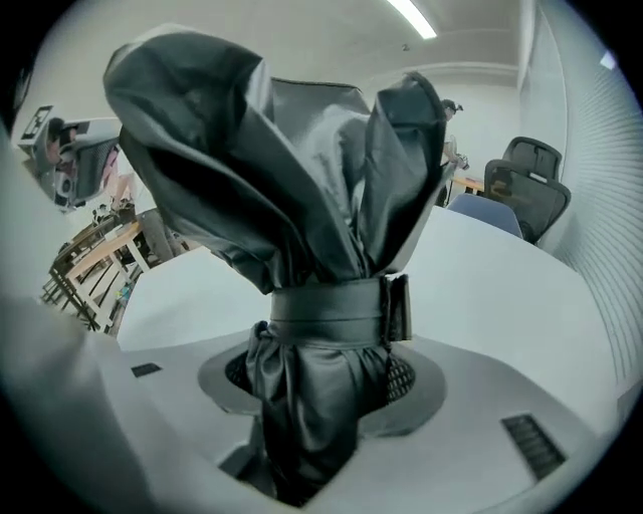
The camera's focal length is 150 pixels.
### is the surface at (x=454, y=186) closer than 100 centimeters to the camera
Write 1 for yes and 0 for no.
0

